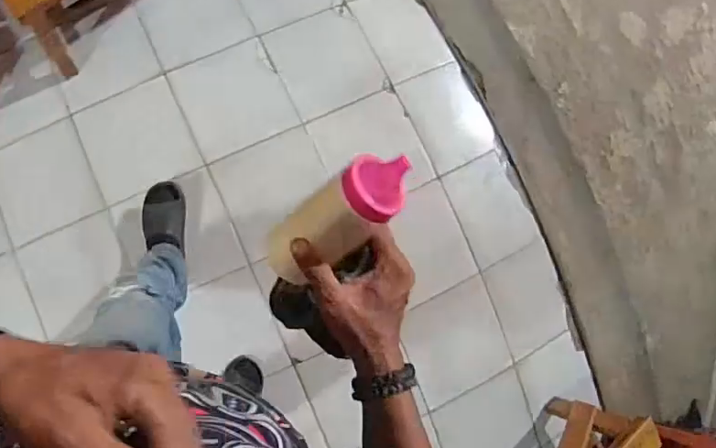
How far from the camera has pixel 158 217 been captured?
1371 mm

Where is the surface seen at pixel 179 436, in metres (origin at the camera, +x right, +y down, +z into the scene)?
(-0.083, 0.106, 0.254)

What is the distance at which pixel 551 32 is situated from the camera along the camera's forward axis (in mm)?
1787

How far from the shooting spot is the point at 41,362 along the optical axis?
0.24 m

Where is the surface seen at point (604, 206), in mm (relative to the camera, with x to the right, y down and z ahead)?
(842, -49, 1765)

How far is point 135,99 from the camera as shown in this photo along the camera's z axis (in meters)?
1.46

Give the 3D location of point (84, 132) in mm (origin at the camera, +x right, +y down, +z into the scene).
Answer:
(-741, -254, 1398)

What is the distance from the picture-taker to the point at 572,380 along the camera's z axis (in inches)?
62.65

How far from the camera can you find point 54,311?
4.375ft

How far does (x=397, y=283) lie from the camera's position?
1.716 ft

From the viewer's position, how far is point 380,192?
18.20 inches

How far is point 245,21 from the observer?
1.52 metres
